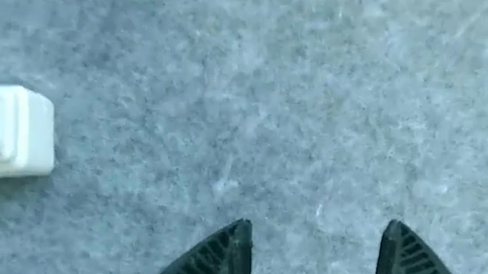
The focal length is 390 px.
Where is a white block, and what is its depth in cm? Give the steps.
Pixel: (22, 131)
Endpoints: (25, 87), (25, 175)
Apparent span = 175 - 87 = 88 px
Real span: about 3.0 cm
Distance = focal length * real span / apparent span = 390 * 3.0 / 88 = 13.3 cm
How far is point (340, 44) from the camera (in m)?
0.15
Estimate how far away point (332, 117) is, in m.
0.15
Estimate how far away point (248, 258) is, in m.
0.12
